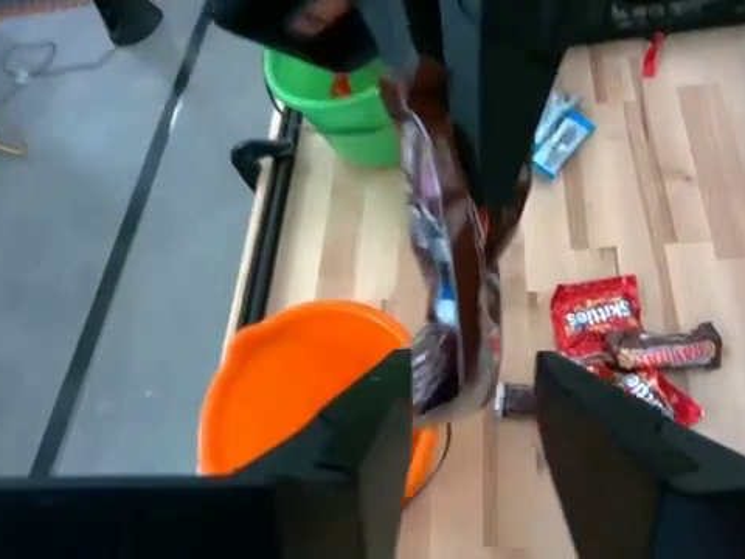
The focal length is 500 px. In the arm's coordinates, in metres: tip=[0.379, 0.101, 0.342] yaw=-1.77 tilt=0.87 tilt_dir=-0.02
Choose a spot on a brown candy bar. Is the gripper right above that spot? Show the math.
Brown candy bar: pixel (449, 295)
Going straight down, the gripper lands at: (476, 372)
Error right in the picture: about -0.004 m
Error up in the picture: about 0.014 m
Picture right, in the arm's axes = (cos(yaw), sin(yaw)) = (cos(-1.77), sin(-1.77)) = (-0.198, -0.980)
Picture up, in the arm's axes = (-sin(yaw), cos(yaw)) = (0.980, -0.198)
Move = error right * picture right + error up * picture up = -0.004 * (-0.198, -0.980) + 0.014 * (0.980, -0.198) = (0.015, 0.001) m
New position = tip + move = (0.379, 0.101) + (0.015, 0.001) = (0.394, 0.102) m
Distance to move = sqrt(0.015^2 + 0.001^2) = 0.015 m
Lined up (within 0.02 m)? 0.015 < 0.02, so yes
